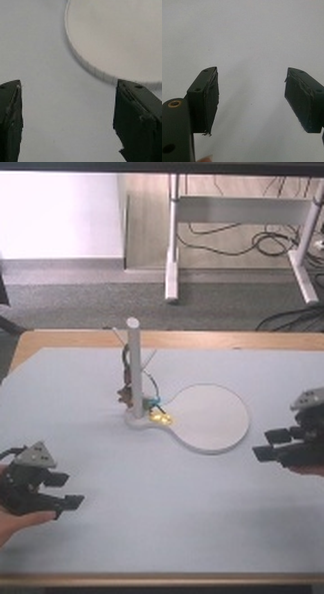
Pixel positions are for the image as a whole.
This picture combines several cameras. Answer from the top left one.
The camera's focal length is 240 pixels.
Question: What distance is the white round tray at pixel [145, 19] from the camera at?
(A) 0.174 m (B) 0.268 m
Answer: (B)

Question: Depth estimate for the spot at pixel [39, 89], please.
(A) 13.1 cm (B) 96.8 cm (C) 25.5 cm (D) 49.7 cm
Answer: (C)

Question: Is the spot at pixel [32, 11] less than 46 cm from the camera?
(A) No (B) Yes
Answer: (B)

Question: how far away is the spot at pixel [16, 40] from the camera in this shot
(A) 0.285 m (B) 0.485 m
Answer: (A)

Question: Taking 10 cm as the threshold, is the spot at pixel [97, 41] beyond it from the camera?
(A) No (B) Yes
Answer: (B)

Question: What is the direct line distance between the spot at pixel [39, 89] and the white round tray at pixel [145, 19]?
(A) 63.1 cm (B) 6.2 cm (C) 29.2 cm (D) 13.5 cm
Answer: (D)

